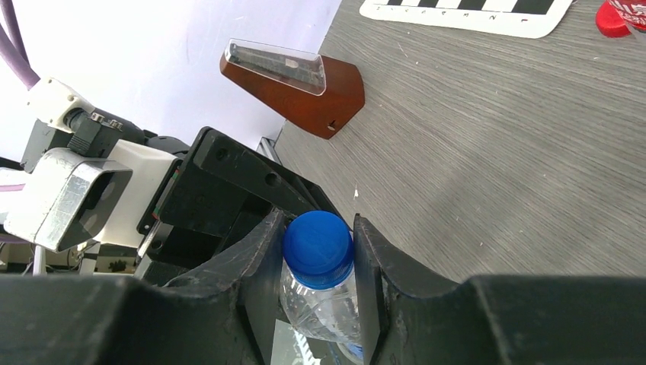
[request] Is the red cap seen at (x=611, y=24) to the gripper's left or to its right?
(A) right
(B) left
[reply] A
[request] State the distance between the gripper fingertips and the blue cap seen at (x=317, y=239).
[reply] 22 millimetres.
[request] Is the bottle seen at (x=317, y=280) within a radius of 49 millimetres around the gripper fingertips?
(A) Yes
(B) No
[reply] A
[request] Please estimate how far the red cap seen at (x=611, y=24) lies ahead of the gripper tips along its pointing axis.
(A) 159 millimetres
(B) 334 millimetres
(C) 700 millimetres
[reply] A
